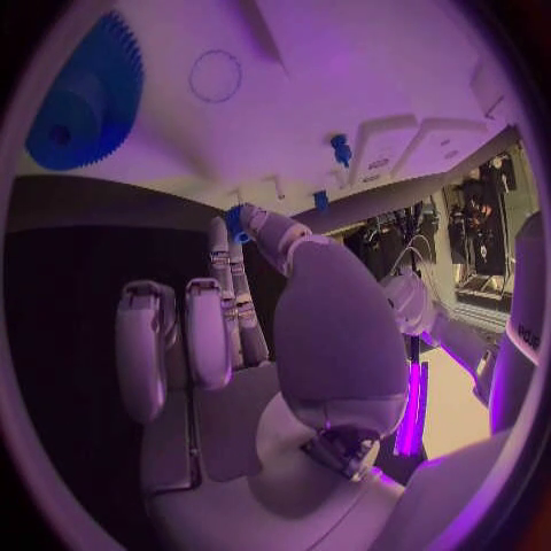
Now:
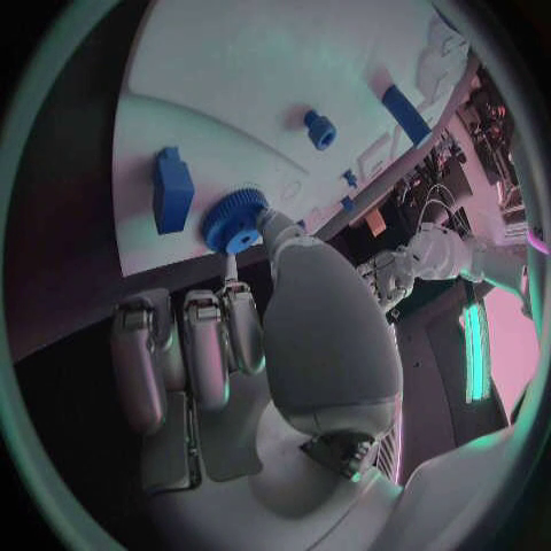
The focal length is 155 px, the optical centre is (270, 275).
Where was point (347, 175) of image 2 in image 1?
[338, 140]
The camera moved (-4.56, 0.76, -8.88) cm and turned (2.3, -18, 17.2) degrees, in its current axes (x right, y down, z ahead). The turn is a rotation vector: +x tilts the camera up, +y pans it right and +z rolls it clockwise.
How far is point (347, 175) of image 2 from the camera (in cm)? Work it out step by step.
In image 1: (338, 140)
Lens distortion: too large to triangulate
Depth ≈ 17.4 cm
